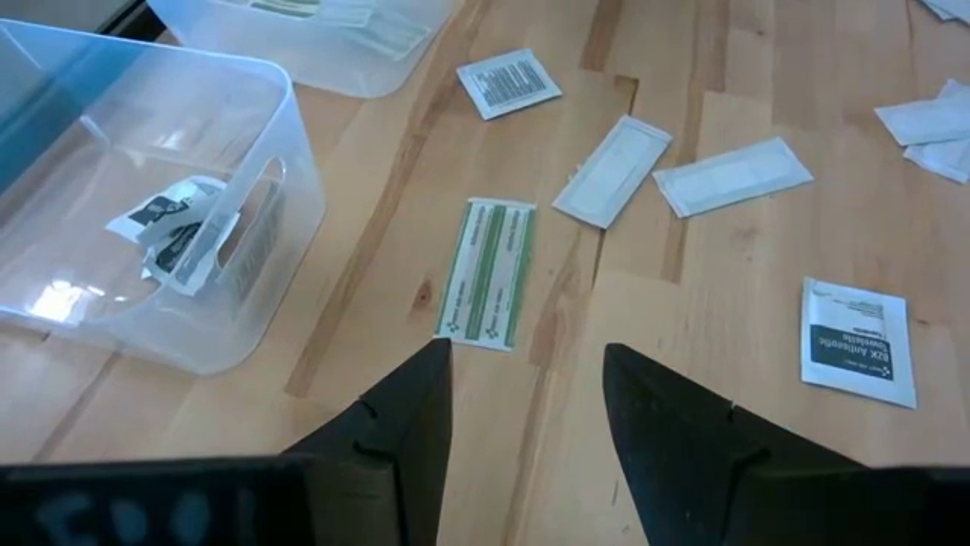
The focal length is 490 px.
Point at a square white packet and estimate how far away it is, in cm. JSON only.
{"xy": [857, 361], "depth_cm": 23.2}
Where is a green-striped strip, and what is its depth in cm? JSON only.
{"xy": [470, 203], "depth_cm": 28.5}
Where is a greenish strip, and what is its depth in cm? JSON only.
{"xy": [482, 279], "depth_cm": 26.0}
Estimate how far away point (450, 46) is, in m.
0.356
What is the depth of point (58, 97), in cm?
31.2
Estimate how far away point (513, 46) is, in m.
0.354
